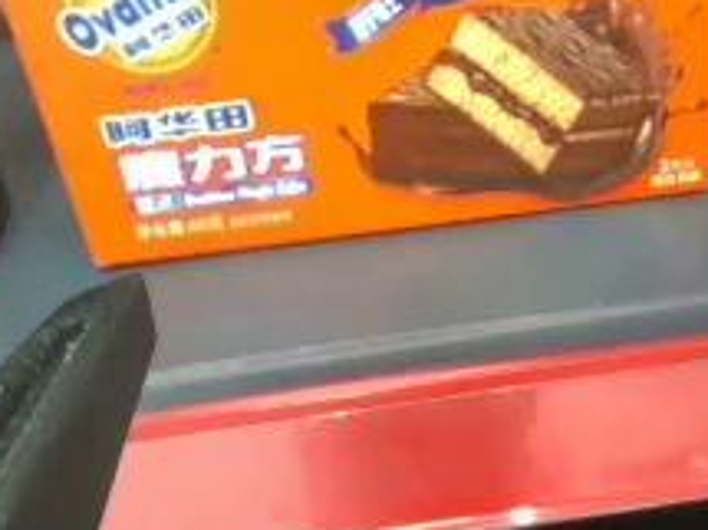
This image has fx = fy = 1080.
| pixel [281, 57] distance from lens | 23.0 centimeters |
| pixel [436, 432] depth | 22.0 centimeters |
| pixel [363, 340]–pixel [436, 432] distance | 2.4 centimeters |
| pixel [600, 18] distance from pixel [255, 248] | 9.2 centimeters |
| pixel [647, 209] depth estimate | 24.8 centimeters |
